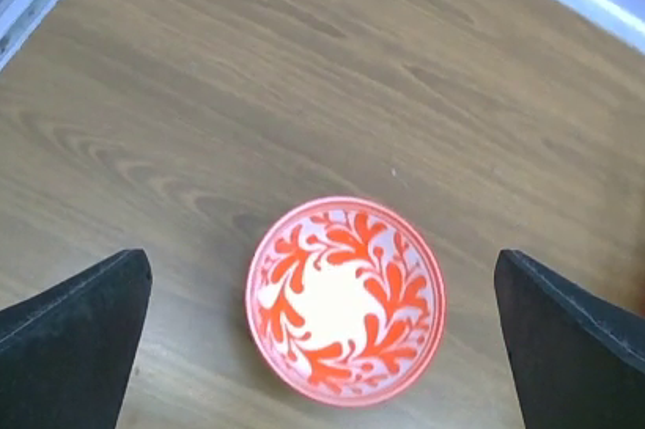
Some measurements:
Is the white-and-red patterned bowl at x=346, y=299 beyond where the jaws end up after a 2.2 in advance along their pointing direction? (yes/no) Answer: Yes
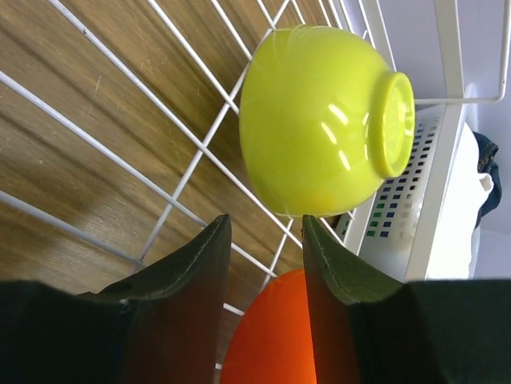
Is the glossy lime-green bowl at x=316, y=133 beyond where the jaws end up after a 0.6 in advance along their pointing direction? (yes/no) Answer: Yes
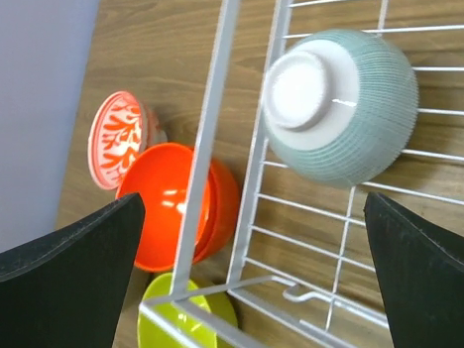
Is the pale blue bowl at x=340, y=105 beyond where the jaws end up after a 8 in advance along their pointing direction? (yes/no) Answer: No
